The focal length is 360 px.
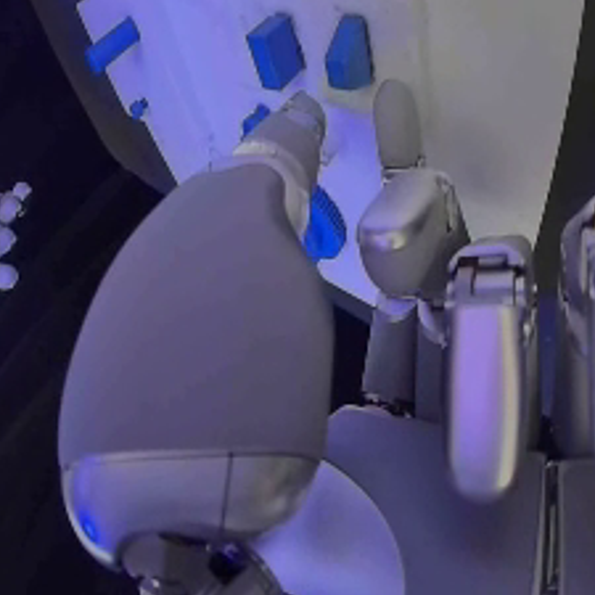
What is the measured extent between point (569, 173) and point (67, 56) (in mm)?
634

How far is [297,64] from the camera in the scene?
0.134 metres

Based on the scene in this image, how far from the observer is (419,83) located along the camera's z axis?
0.358ft

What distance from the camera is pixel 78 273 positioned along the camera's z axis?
2.897ft

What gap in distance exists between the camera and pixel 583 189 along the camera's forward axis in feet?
0.323

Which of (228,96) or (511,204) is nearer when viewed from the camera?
(511,204)

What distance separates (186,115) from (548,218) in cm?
24.2

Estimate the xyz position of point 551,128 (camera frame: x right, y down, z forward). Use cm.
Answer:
(8.2, -4.1, 9.1)

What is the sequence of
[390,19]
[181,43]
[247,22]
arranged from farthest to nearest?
[181,43] → [247,22] → [390,19]

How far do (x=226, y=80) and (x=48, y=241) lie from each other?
103.6 centimetres

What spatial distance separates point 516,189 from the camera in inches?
4.56

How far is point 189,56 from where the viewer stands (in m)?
0.202

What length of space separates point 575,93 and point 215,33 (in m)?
0.171

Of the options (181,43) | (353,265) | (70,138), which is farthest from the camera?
(70,138)

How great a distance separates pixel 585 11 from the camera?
61 mm

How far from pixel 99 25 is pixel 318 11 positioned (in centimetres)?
24.3

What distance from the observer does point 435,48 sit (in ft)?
0.326

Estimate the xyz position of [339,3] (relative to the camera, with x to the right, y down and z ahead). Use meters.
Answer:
(0.013, -0.082, 0.106)

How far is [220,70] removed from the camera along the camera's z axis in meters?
0.188

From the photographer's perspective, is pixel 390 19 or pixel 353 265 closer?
pixel 390 19

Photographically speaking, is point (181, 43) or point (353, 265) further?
point (353, 265)

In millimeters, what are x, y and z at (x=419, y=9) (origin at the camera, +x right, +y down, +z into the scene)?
(37, -72, 91)
